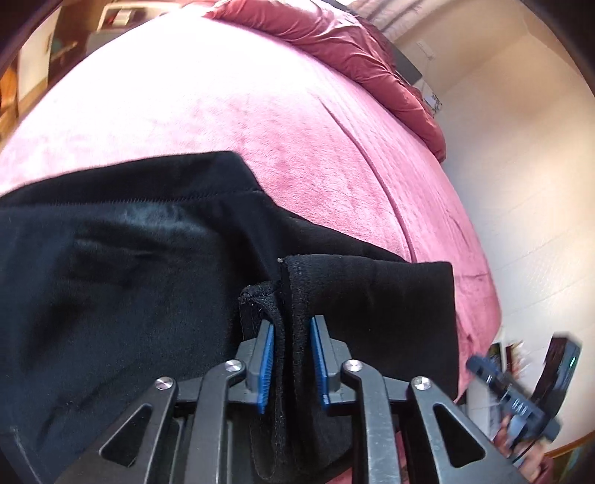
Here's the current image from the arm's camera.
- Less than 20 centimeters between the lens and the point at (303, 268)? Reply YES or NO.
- YES.
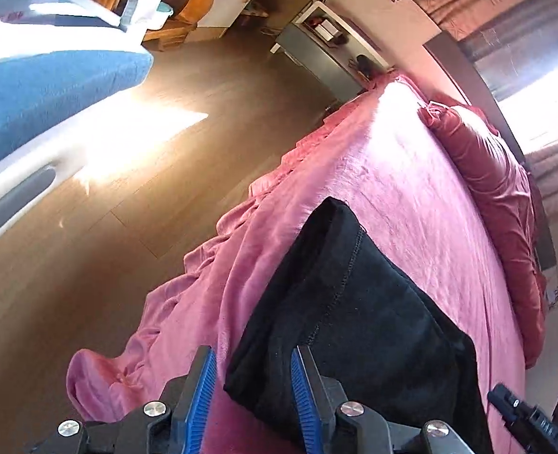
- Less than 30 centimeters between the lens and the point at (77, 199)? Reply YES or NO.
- NO.
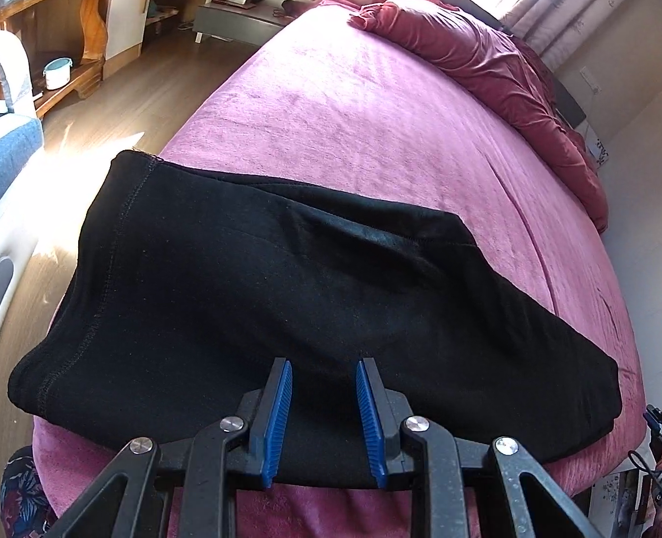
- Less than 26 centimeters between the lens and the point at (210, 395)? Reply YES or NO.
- YES.
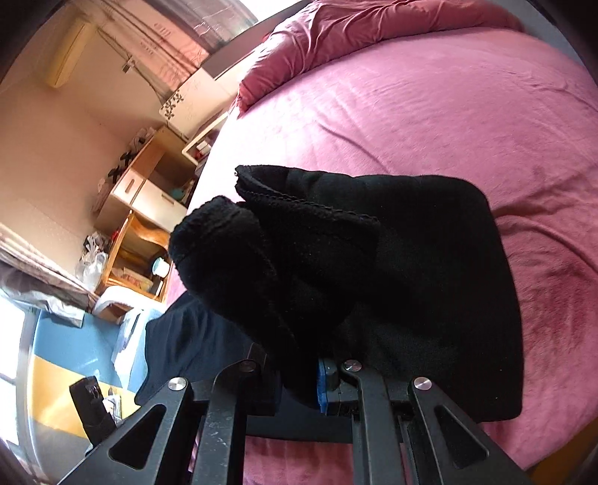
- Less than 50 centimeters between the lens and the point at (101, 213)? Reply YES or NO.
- NO.
